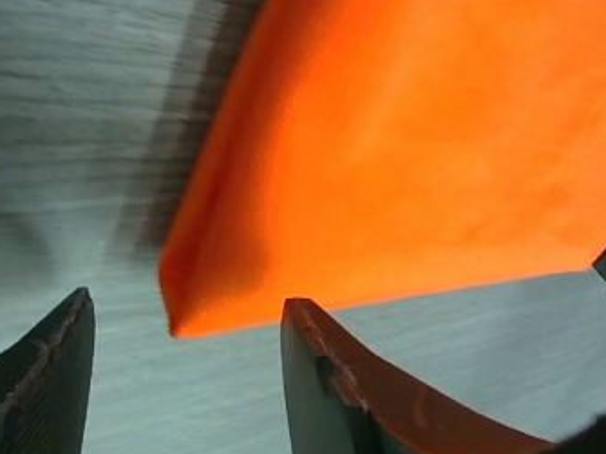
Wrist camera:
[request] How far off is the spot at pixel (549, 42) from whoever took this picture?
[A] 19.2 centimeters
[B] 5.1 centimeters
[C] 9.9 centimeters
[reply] A
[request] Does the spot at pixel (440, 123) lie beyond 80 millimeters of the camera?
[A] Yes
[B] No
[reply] A
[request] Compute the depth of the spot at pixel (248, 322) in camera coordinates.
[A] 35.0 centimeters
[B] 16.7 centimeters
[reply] B
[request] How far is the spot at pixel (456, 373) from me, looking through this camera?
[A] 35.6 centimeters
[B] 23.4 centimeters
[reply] A
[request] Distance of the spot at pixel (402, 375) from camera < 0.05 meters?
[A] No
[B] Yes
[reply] A
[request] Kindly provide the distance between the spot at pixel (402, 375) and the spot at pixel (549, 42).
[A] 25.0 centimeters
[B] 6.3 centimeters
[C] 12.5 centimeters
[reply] C
